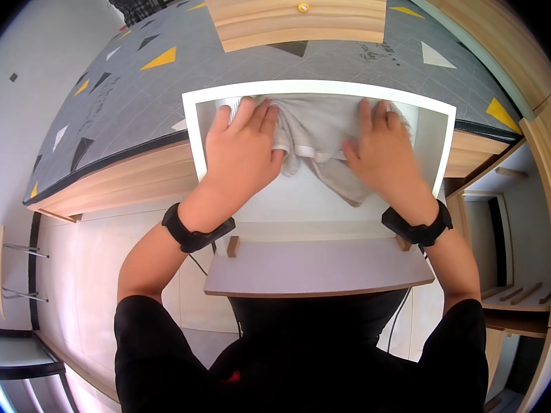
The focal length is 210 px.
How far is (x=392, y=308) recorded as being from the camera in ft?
1.35

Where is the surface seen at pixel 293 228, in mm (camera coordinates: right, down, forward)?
(32, 38, 367)

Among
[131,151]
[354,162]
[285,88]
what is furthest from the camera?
[131,151]

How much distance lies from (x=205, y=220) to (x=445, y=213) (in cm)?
29.1

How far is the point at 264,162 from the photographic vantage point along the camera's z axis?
24.3cm

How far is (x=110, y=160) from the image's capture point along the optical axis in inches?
13.77

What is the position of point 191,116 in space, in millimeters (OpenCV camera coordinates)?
(-101, -112, 229)

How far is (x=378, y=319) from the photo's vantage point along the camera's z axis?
1.327 ft

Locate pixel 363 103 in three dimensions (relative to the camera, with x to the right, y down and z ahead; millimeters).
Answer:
(133, -155, 271)

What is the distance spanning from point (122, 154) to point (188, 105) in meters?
0.24

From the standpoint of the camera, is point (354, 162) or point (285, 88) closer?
point (285, 88)

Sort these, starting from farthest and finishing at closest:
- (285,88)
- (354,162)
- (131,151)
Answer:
(131,151)
(354,162)
(285,88)

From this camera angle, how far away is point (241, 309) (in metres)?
0.47

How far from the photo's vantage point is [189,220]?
225 millimetres

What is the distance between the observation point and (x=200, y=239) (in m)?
0.24

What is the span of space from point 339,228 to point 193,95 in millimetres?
312

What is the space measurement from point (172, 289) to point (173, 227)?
55.7cm

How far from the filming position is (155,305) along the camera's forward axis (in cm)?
23.8

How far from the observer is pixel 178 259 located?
25.7 cm

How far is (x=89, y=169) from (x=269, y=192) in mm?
442

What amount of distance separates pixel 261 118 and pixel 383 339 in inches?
22.76

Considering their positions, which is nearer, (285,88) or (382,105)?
(285,88)

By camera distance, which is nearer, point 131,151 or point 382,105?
point 382,105
